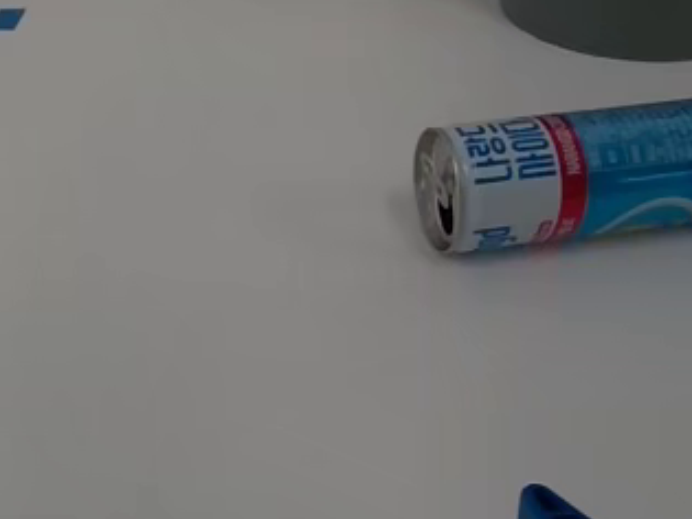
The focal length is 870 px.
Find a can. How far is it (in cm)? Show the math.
Pixel: (589, 177)
Edge pixels: (580, 112), (594, 238)
Apparent span = √((594 − 580)² + (238 − 112)²) = 127 px
Real span ≈ 5.2 cm
Depth = focal length × real span / apparent span = 870 × 5.2 / 127 = 35.6 cm
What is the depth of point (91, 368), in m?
0.319
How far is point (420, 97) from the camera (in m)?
0.475
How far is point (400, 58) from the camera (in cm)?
51.6
